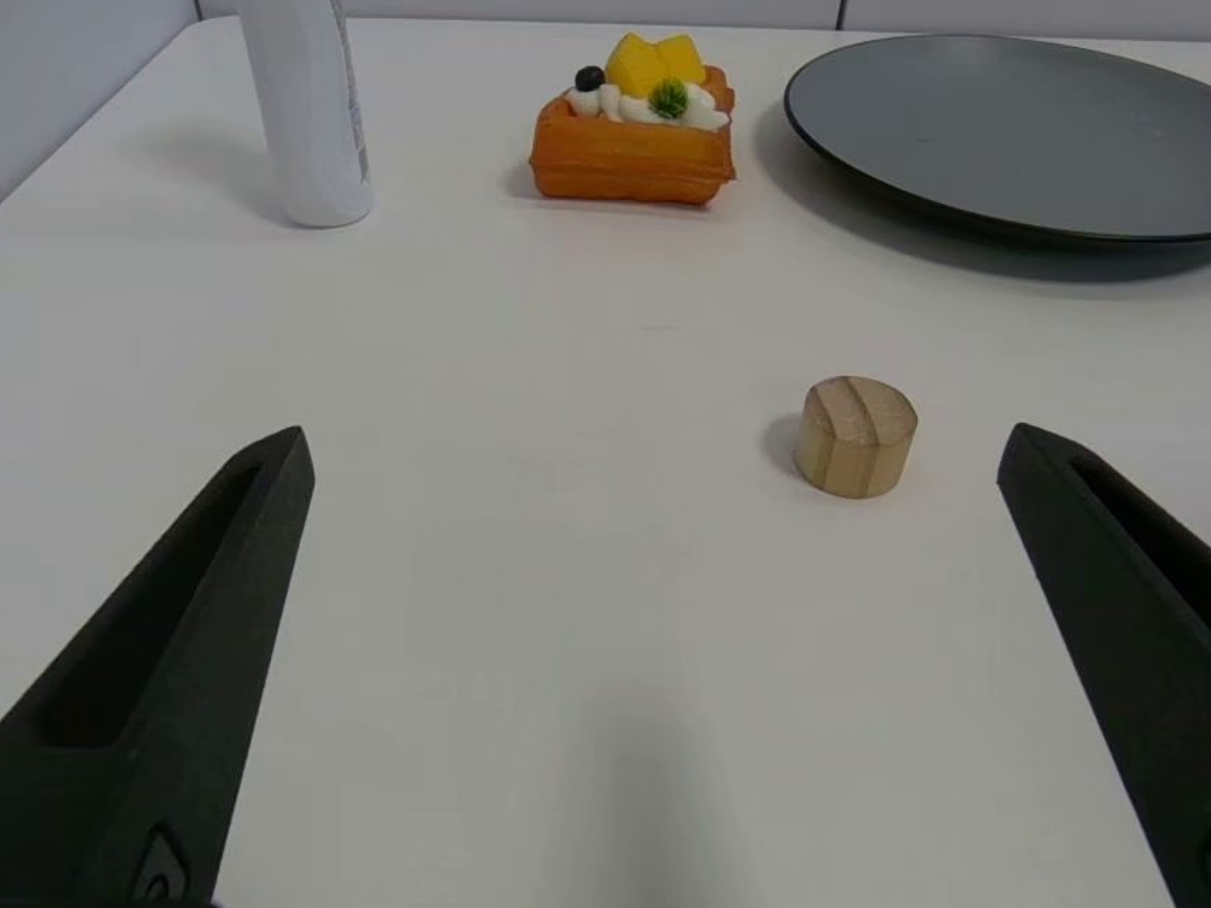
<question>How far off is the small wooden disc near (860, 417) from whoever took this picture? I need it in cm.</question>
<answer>about 25.8 cm</answer>
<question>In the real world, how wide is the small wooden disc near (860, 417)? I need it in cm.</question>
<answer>about 3.1 cm</answer>
